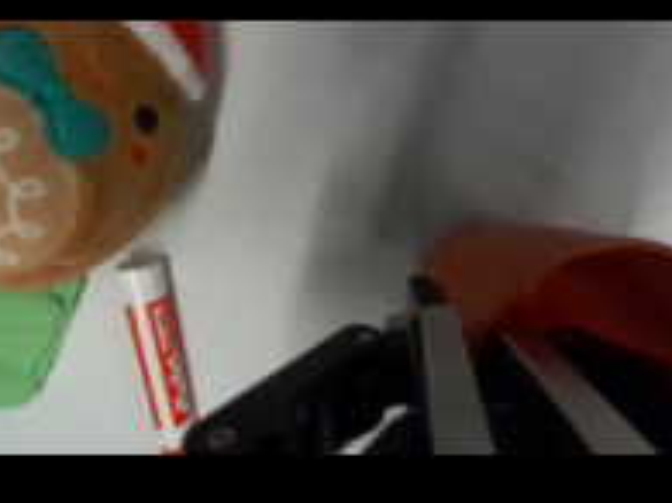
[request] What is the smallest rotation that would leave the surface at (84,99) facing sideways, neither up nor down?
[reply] 46°
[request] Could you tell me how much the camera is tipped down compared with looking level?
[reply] 73°
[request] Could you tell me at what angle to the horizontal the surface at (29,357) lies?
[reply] 40°
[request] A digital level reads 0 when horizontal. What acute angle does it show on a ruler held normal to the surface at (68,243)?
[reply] 33°
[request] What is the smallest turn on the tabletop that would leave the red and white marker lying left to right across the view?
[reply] 84°
